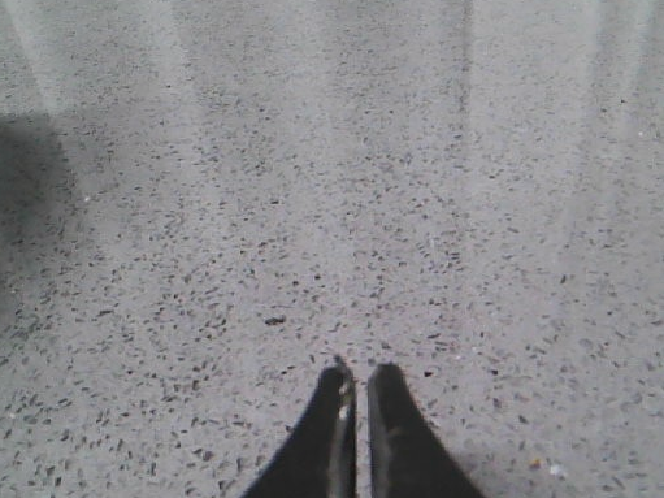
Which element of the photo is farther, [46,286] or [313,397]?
[46,286]

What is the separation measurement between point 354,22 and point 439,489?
374mm

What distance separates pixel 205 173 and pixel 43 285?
0.264ft

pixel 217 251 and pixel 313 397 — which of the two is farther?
pixel 217 251

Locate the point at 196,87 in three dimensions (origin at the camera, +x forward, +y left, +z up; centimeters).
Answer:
(34.5, 7.3, 8.7)

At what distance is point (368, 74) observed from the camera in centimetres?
33.9

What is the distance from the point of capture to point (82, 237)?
240 millimetres

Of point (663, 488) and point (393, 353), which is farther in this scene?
point (393, 353)

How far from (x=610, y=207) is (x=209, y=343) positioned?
146 mm

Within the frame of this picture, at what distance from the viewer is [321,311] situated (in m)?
0.196

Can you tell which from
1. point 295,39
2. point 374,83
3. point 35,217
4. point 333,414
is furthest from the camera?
point 295,39

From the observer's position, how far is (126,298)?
0.209 meters

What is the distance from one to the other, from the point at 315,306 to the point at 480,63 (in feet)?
0.658

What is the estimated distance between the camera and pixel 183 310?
20.3cm

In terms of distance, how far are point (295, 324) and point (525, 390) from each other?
0.069m

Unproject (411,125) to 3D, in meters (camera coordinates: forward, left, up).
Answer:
(0.289, -0.036, 0.056)

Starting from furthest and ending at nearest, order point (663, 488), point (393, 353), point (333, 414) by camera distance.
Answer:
point (393, 353) → point (663, 488) → point (333, 414)

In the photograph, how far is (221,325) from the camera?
19.5cm

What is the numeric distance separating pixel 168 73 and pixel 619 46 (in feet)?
0.817

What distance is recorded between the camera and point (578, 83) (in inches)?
12.06

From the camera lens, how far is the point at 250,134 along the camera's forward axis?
295 millimetres

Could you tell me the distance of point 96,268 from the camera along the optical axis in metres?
0.225

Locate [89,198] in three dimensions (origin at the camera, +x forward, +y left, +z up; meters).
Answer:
(0.262, 0.098, 0.021)
